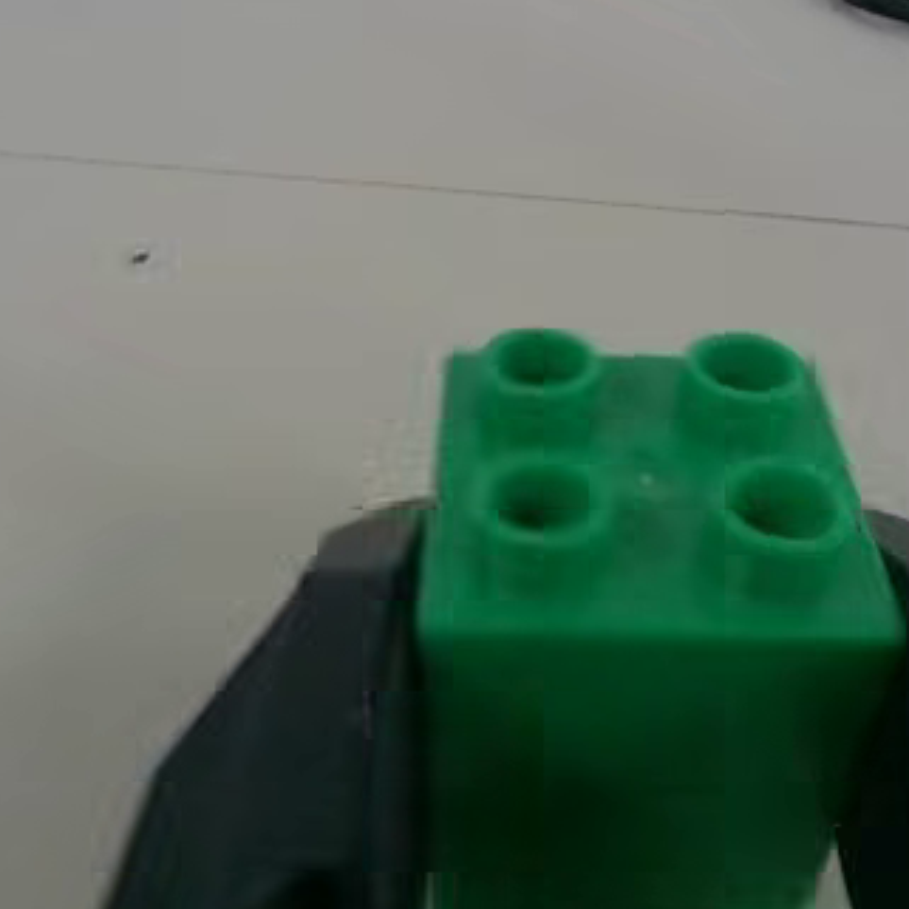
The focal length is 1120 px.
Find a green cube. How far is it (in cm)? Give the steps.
Location: (652, 607)
Endpoints: (417, 631), (904, 631)
Size in pixels = 904 - 417 = 487 px
Physical size ≈ 3.1 cm
Depth = focal length * physical size / size in pixels = 1120 * 3.1 / 487 = 7.1 cm
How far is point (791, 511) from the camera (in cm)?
7.8
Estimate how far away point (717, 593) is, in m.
0.074
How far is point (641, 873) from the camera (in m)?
0.086
